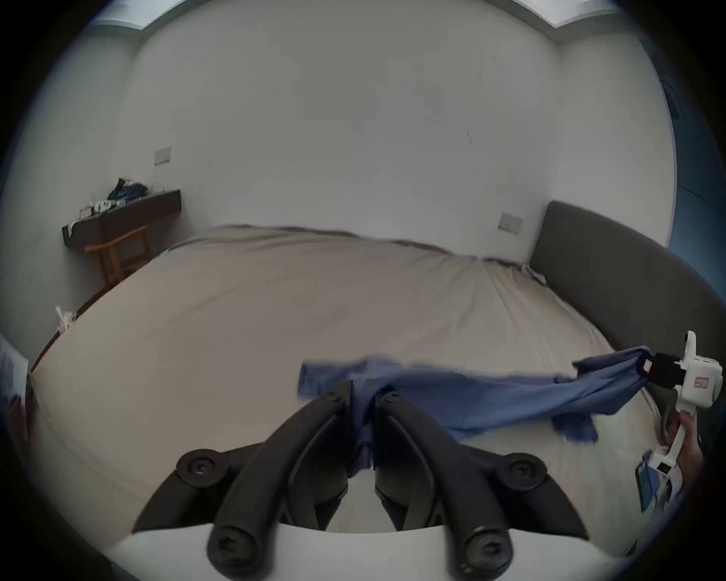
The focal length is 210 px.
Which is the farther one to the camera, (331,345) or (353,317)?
(353,317)

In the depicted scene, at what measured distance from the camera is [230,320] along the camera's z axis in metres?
0.416

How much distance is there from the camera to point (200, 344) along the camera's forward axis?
1.106ft

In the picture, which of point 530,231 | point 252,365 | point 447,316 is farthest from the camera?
point 530,231

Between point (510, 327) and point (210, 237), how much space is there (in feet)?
4.100

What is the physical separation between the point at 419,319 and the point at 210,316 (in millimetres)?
502

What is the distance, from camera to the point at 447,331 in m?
0.493

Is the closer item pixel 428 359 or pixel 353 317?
pixel 428 359

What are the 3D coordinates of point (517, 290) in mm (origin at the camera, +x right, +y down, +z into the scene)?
(688, -4, 803)

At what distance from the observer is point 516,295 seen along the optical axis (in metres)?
0.748

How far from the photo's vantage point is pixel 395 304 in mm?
569

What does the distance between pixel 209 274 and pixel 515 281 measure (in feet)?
4.229

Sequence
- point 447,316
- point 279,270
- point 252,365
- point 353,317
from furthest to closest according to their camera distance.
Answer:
point 279,270
point 447,316
point 353,317
point 252,365

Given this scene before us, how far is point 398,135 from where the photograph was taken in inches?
33.17

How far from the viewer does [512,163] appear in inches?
34.05

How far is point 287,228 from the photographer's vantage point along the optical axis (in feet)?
3.538

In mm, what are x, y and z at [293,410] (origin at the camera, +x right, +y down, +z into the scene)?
(-101, 174, 273)

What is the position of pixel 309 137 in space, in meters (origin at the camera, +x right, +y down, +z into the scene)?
(-0.258, -0.742, 0.843)

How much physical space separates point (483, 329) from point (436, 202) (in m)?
0.752

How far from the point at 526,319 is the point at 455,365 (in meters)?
0.412

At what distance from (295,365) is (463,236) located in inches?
43.55

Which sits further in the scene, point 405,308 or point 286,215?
point 286,215

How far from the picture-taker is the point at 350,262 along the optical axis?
77.3cm
